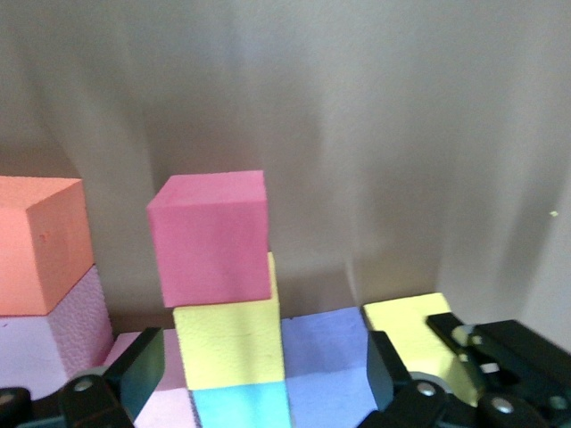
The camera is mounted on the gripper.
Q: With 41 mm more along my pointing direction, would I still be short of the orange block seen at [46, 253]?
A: no
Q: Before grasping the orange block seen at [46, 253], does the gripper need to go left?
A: yes
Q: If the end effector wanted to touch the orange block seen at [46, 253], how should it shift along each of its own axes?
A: left 118 mm, up 41 mm, forward 22 mm
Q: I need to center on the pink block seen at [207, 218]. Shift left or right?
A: left
